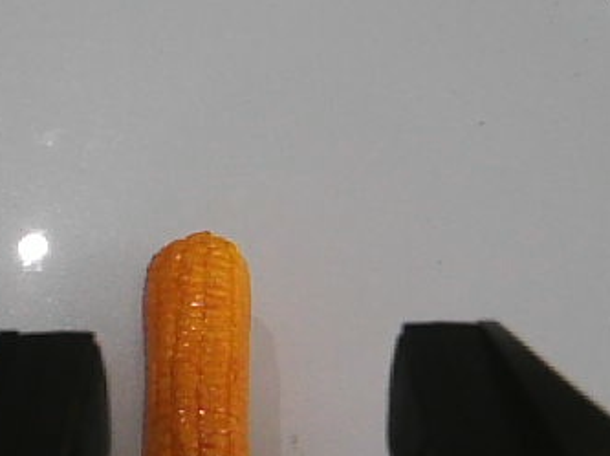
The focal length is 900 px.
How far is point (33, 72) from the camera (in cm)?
47.5
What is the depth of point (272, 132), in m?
0.45
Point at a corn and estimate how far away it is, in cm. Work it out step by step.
Location: (196, 279)
Edges: (146, 419), (247, 420)
Size in the image = sqrt((247 - 146)^2 + (420 - 419)^2) = 101 px
Actual size: about 3.6 cm
Distance = focal length * actual size / size in the image = 900 * 3.6 / 101 = 32.1 cm
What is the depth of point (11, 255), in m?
0.41
